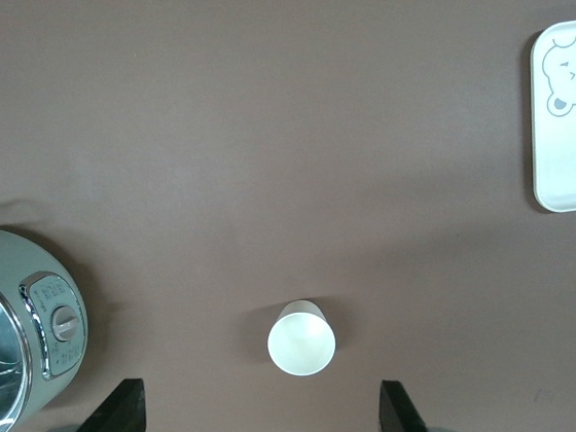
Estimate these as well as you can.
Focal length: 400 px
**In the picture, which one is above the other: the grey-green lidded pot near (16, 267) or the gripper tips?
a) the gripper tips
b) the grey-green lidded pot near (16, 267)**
b

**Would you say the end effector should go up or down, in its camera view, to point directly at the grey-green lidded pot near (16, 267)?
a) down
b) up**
b

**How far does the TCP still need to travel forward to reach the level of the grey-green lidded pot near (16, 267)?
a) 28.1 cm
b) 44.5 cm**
a

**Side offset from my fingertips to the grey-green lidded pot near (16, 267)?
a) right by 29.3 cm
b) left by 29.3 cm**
b

